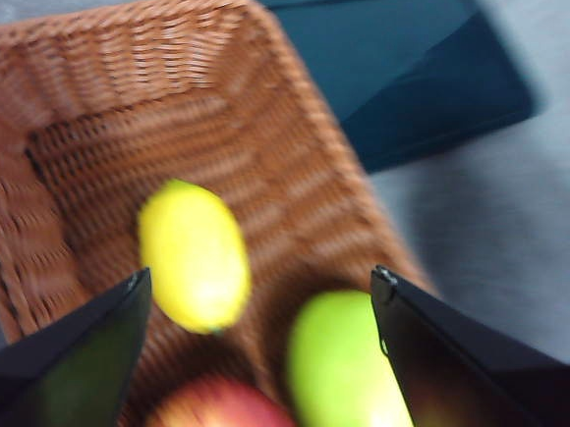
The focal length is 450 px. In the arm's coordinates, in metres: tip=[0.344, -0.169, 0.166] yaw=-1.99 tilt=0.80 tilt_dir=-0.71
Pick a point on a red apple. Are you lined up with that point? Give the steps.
Red apple: pixel (217, 405)
Spot straight below the gripper: (207, 321)
Gap right in the picture ≈ 0.003 m
Gap up in the picture ≈ -0.036 m
Picture right, in the arm's axes = (cos(yaw), sin(yaw)) = (cos(-1.99), sin(-1.99)) = (-0.407, -0.913)
Picture up, in the arm's axes = (-sin(yaw), cos(yaw)) = (0.913, -0.407)
Move = gap right * picture right + gap up * picture up = 0.003 * (-0.407, -0.913) + (-0.036) * (0.913, -0.407) = (-0.034, 0.012) m
Target = tip + move = (0.344, -0.169) + (-0.034, 0.012) = (0.310, -0.157) m
Length of the move = sqrt((-0.034)^2 + 0.012^2) = 0.036 m
Lined up (within 0.02 m)? 0.036 >= 0.02, so no
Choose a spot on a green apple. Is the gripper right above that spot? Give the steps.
Green apple: pixel (338, 363)
Spot straight below the gripper: (207, 321)
Gap right in the picture ≈ 0.059 m
Gap up in the picture ≈ -0.020 m
Picture right, in the arm's axes = (cos(yaw), sin(yaw)) = (cos(-1.99), sin(-1.99)) = (-0.407, -0.913)
Picture up, in the arm's axes = (-sin(yaw), cos(yaw)) = (0.913, -0.407)
Move = gap right * picture right + gap up * picture up = 0.059 * (-0.407, -0.913) + (-0.020) * (0.913, -0.407) = (-0.042, -0.046) m
Target = tip + move = (0.344, -0.169) + (-0.042, -0.046) = (0.302, -0.215) m
Length of the move = sqrt((-0.042)^2 + (-0.046)^2) = 0.062 m
Lined up (within 0.02 m)? 0.062 >= 0.02, so no
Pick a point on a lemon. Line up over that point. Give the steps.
Lemon: pixel (195, 255)
Spot straight below the gripper: (207, 321)
Gap right in the picture ≈ -0.009 m
Gap up in the picture ≈ 0.031 m
Picture right, in the arm's axes = (cos(yaw), sin(yaw)) = (cos(-1.99), sin(-1.99)) = (-0.407, -0.913)
Picture up, in the arm's axes = (-sin(yaw), cos(yaw)) = (0.913, -0.407)
Move = gap right * picture right + gap up * picture up = -0.009 * (-0.407, -0.913) + 0.031 * (0.913, -0.407) = (0.032, -0.004) m
Target = tip + move = (0.344, -0.169) + (0.032, -0.004) = (0.376, -0.173) m
Length of the move = sqrt(0.032^2 + (-0.004)^2) = 0.032 m
Lined up already (within 0.02 m)? 0.032 >= 0.02, so no
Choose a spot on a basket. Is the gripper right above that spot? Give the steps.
Basket: pixel (265, 142)
Spot straight below the gripper: (207, 321)
Gap right in the picture ≈ 0.039 m
Gap up in the picture ≈ 0.121 m
Picture right, in the arm's axes = (cos(yaw), sin(yaw)) = (cos(-1.99), sin(-1.99)) = (-0.407, -0.913)
Picture up, in the arm's axes = (-sin(yaw), cos(yaw)) = (0.913, -0.407)
Move = gap right * picture right + gap up * picture up = 0.039 * (-0.407, -0.913) + 0.121 * (0.913, -0.407) = (0.095, -0.085) m
Target = tip + move = (0.344, -0.169) + (0.095, -0.085) = (0.439, -0.254) m
Length of the move = sqrt(0.095^2 + (-0.085)^2) = 0.127 m
Lined up (within 0.02 m)? 0.127 >= 0.02, so no
